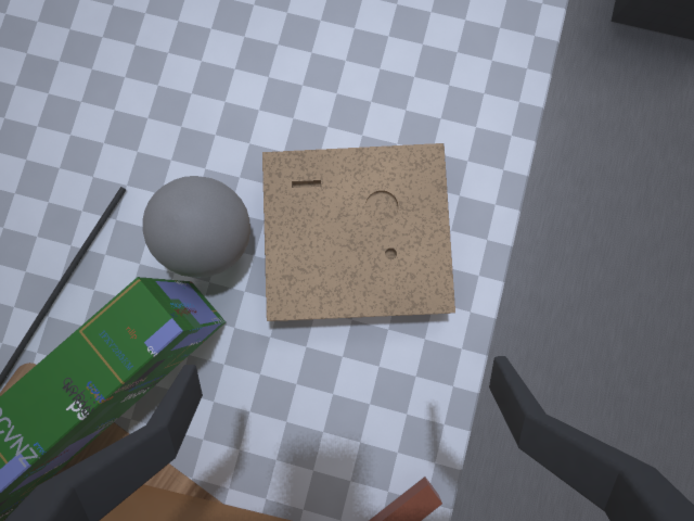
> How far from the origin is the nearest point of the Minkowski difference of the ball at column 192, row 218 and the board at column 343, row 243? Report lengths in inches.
0.3
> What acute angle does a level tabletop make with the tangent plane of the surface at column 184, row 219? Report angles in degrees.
9
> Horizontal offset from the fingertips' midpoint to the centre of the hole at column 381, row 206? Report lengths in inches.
3.5
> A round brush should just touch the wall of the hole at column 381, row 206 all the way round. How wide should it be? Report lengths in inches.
0.8
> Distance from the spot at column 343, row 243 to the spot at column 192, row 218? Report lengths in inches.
3.6
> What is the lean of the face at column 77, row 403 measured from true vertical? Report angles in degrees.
90
